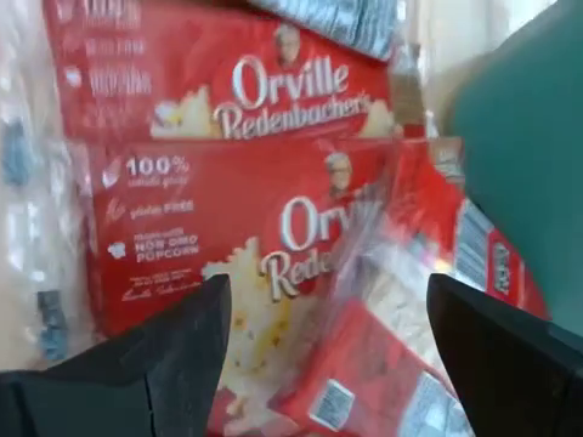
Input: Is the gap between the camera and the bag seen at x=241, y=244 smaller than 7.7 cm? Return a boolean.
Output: False
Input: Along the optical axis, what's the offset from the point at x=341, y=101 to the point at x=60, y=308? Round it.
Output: -6 cm.
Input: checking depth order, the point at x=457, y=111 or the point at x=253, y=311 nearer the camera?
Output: The point at x=253, y=311.
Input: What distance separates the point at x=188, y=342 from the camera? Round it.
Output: 7 cm.
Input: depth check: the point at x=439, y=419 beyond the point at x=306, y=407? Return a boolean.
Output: True
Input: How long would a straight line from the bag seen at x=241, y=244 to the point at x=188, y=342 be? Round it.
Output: 5 cm.
